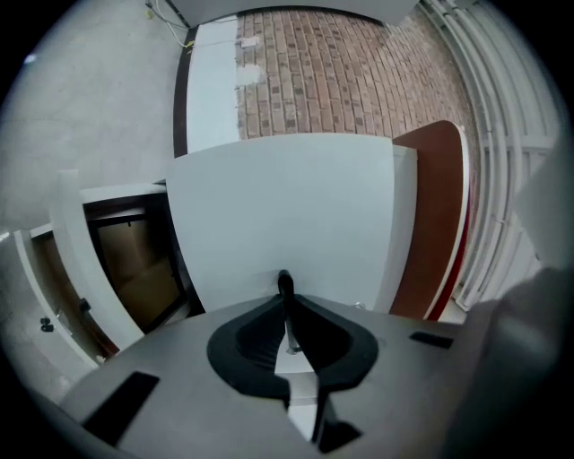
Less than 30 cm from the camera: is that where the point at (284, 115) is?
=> no
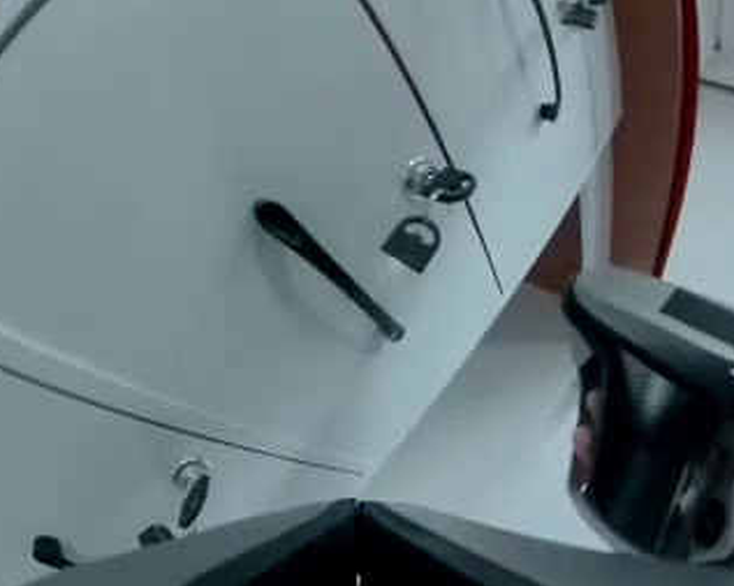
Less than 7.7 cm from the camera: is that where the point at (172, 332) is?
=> no
